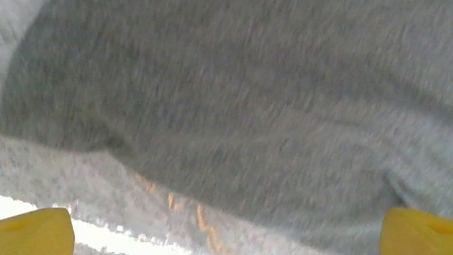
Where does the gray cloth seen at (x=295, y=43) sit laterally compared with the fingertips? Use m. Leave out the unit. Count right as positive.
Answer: +0.03
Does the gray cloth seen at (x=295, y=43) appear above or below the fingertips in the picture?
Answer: above
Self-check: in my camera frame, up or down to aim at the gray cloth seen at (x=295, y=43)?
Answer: up
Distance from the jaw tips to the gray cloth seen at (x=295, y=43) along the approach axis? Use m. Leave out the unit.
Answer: 0.09
